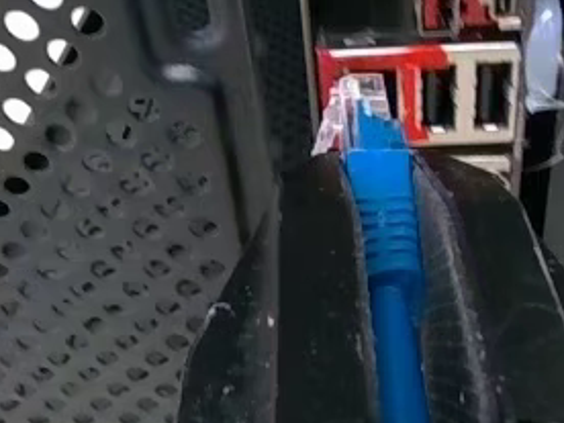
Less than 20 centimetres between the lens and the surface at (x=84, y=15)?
Yes.
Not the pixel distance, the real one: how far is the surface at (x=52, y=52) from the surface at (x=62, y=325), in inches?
Around 2.6 inches.
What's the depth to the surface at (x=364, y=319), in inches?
Around 2.6 inches.
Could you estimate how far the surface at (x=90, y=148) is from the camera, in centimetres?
Around 13.8 centimetres.
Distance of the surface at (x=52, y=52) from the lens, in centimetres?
Around 12.6 centimetres.
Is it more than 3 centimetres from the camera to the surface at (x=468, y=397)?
Yes.
